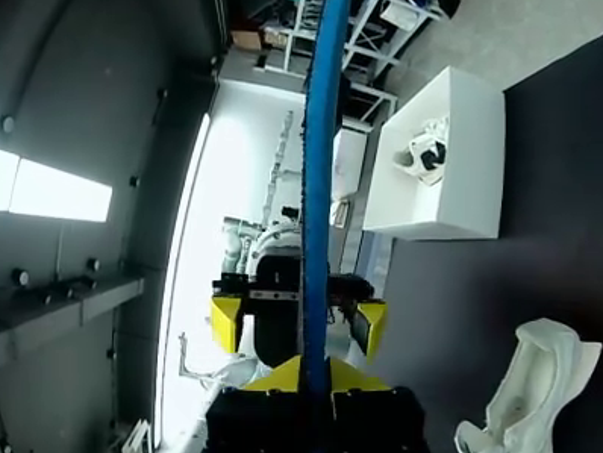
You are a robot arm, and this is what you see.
camera range to pixel (105, 294):
11 feet
pixel (141, 420) distance to camera:
13 feet
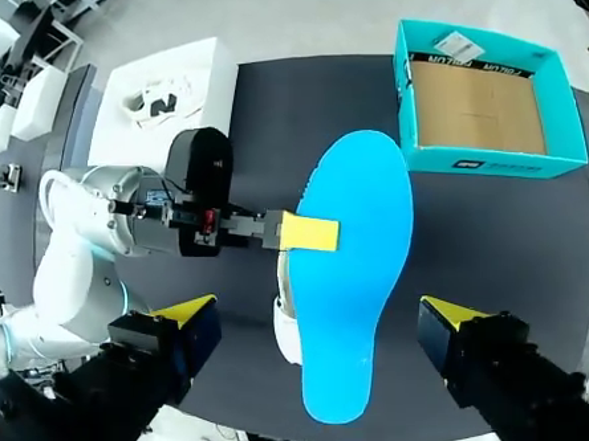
camera range to pixel (438, 15):
4 feet
pixel (443, 4) distance to camera:
4 feet
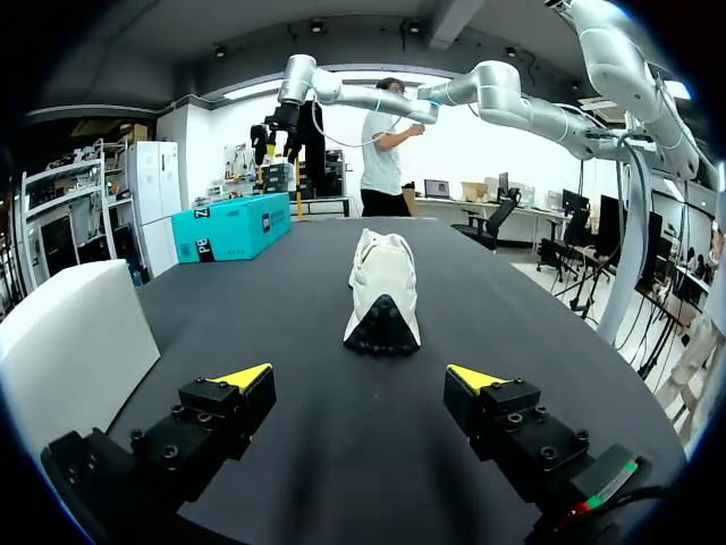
camera range to pixel (496, 133):
9 feet
pixel (563, 259) distance to camera:
9 feet
